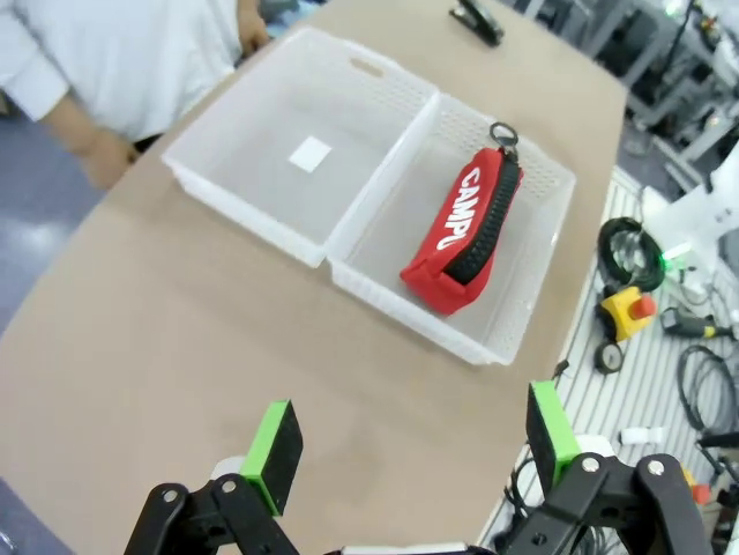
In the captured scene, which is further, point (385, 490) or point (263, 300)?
point (263, 300)

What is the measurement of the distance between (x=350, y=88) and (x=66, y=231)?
4.480ft

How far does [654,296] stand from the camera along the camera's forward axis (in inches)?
28.37

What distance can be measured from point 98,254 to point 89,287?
0.136 ft

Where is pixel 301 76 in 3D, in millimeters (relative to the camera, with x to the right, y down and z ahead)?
(-104, -306, 564)

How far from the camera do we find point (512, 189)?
43.4cm

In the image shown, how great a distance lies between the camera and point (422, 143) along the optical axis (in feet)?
1.823

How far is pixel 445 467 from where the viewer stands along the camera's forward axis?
423mm

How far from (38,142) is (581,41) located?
10.553 ft

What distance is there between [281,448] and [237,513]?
36 mm

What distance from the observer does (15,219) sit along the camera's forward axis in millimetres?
1269

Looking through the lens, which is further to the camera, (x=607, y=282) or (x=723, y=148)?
(x=723, y=148)

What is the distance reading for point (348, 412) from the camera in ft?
1.396

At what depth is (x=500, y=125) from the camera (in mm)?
504

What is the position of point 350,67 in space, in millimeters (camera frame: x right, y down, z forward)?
(-30, -302, 534)

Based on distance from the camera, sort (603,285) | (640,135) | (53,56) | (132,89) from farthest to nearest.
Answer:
(640,135), (603,285), (132,89), (53,56)

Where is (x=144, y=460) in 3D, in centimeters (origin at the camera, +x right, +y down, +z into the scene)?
(-23.6, 18.3, 36.5)

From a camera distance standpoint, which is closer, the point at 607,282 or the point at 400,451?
the point at 400,451

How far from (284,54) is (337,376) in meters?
0.415

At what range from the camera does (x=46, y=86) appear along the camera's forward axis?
397mm

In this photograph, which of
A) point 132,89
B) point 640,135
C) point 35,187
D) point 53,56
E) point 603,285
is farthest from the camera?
point 640,135

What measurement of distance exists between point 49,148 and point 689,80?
322.7 centimetres

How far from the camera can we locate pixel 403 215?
20.30 inches
